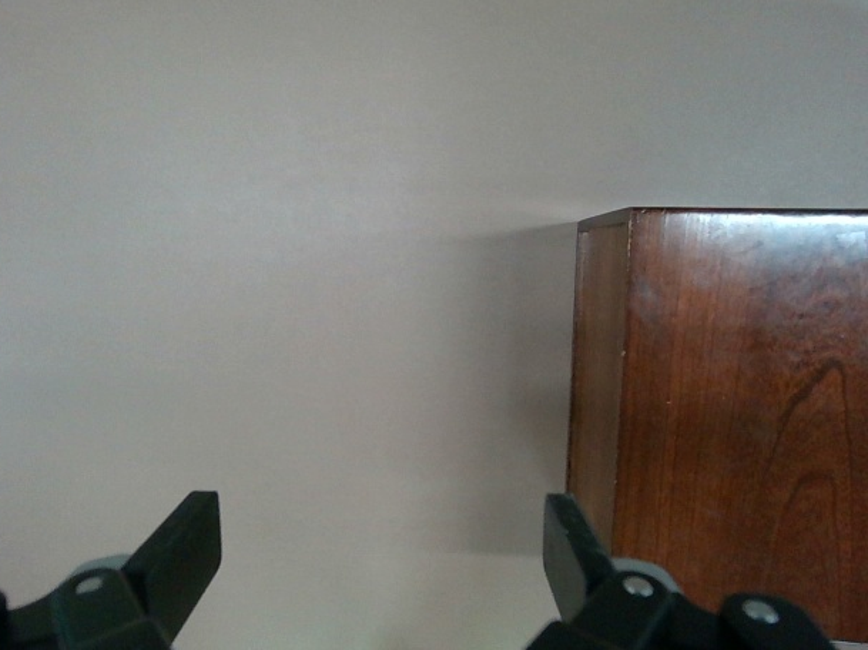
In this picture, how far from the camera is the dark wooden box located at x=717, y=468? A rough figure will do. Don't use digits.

Seventeen inches

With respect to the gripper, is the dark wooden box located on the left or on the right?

Right

